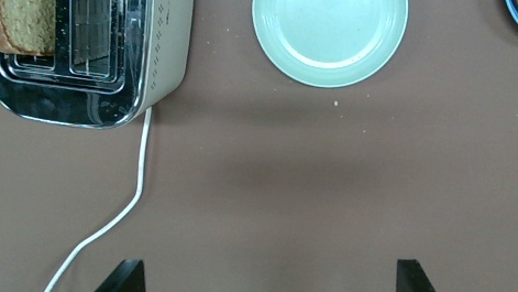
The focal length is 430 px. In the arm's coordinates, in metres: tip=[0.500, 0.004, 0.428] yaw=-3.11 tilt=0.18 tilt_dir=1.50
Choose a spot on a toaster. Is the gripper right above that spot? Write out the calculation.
Toaster: pixel (172, 3)
Going straight down, the gripper lands at: (297, 69)
Gap right in the image ~ -0.131 m
Gap up in the image ~ 0.091 m
Image right, in the arm's axes = (cos(yaw), sin(yaw)) = (cos(-3.11), sin(-3.11)) = (-1.000, -0.032)
Image up, in the arm's axes = (-sin(yaw), cos(yaw)) = (0.032, -1.000)
Move = gap right * image right + gap up * image up = -0.131 * (-1.000, -0.032) + 0.091 * (0.032, -1.000) = (0.134, -0.087) m
Goal = tip + move = (0.500, 0.004) + (0.134, -0.087) = (0.634, -0.083) m
Length of the move = sqrt(0.134**2 + (-0.087)**2) = 0.160 m
Lined up (within 0.02 m)? 0.160 >= 0.02, so no
